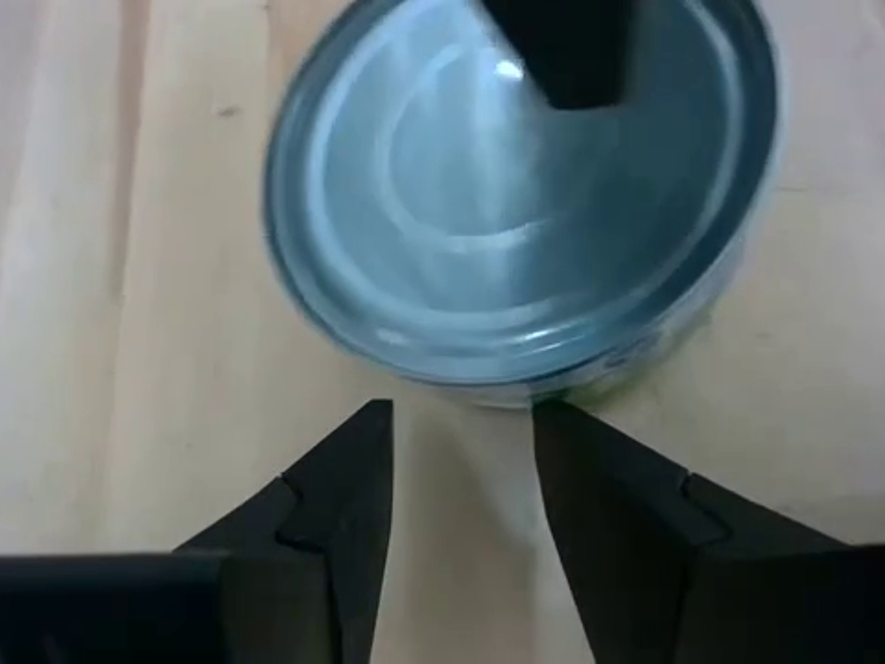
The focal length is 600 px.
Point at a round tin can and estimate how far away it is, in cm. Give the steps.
Position in the image: (519, 192)
Edges: (264, 203), (756, 203)
Span in the image = 756 - 264 = 492 px
Real span ~ 8.4 cm
Distance = focal length * real span / span in the image = 600 * 8.4 / 492 = 10.2 cm
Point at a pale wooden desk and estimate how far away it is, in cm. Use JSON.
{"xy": [37, 277], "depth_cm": 18.0}
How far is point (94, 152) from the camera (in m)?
0.19
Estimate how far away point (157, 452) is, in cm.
14.7
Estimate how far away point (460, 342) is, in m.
0.10
